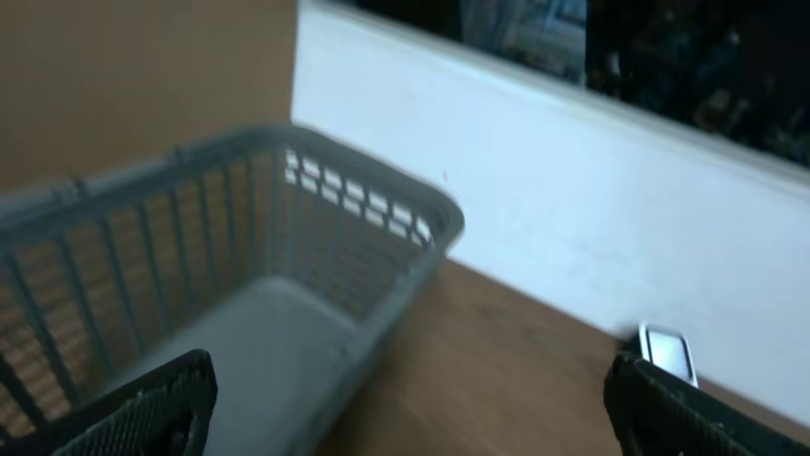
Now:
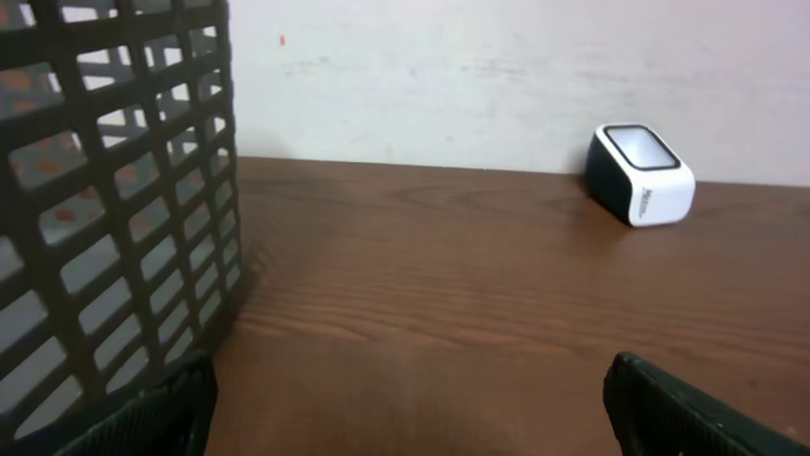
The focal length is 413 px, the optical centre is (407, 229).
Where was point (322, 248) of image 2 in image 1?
[422, 342]
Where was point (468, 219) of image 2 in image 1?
[523, 353]
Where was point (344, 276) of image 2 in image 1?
[431, 371]
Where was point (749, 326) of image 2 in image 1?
out of view
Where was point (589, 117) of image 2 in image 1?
[644, 307]
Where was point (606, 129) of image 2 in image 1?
[648, 330]
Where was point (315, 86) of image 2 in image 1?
hidden
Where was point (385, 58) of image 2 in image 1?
[509, 213]
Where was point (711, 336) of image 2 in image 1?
out of view
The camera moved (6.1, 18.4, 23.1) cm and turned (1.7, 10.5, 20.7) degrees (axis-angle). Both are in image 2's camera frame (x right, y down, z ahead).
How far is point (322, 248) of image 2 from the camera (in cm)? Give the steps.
In image 1: (422, 342)
Lens distortion: small
Without the rotation = (422, 342) rotated by (-1.7, -10.5, -20.7) degrees = (389, 356)
Parallax in y = 356 - 248 = 108 px
Pixels from centre = 356 - 229 = 127 px
Depth = (focal length * move down - pixels from centre * move ahead) / parallax = (413 * 18.4 - 127 * 23.1) / 108 = (7599.2 - 2933.7) / 108 = 4665.5 / 108 = 43.2 cm
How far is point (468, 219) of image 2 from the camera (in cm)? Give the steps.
In image 1: (523, 353)
Lens distortion: small
Without the rotation = (523, 353) rotated by (-1.7, -10.5, -20.7) degrees = (483, 326)
Parallax in y = 326 - 219 = 107 px
Pixels from centre = 326 - 229 = 97 px
Depth = (focal length * move down - pixels from centre * move ahead) / parallax = (413 * 18.4 - 97 * 23.1) / 107 = (7599.2 - 2240.7) / 107 = 5358.5 / 107 = 50.1 cm
